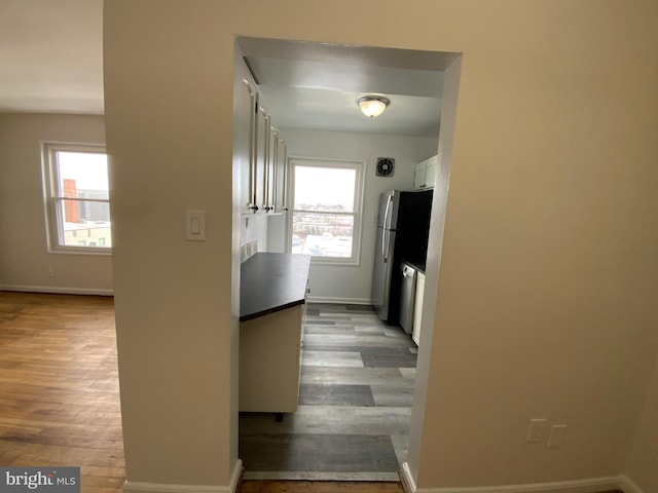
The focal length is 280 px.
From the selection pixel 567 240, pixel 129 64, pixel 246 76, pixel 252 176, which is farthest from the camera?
pixel 252 176

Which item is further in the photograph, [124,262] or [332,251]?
[332,251]

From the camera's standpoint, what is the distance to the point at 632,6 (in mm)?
1121

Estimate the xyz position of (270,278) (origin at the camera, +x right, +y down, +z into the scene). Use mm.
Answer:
(-468, 261, 2256)

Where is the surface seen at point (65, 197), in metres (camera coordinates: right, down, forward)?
(-3.74, -0.69, 3.97)

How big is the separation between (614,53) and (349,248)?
11.0 feet

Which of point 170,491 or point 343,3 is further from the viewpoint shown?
point 170,491

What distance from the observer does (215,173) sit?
1131 millimetres

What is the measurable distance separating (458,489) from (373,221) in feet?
10.5

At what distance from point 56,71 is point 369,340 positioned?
3.91 metres

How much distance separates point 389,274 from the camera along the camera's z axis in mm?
3506

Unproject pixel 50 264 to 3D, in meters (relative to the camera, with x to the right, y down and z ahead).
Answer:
(-4.02, 0.26, 4.05)

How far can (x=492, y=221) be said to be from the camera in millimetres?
1218

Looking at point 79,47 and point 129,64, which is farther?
point 79,47

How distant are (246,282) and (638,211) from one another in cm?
222

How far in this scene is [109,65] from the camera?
1.05m

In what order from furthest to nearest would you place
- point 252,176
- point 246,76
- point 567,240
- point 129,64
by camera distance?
1. point 252,176
2. point 246,76
3. point 567,240
4. point 129,64

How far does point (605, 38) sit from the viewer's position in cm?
114

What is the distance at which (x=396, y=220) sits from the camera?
11.0ft

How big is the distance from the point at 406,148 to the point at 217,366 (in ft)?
12.3

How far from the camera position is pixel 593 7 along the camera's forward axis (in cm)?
112

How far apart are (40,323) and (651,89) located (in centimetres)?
527

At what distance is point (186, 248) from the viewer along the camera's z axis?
117cm
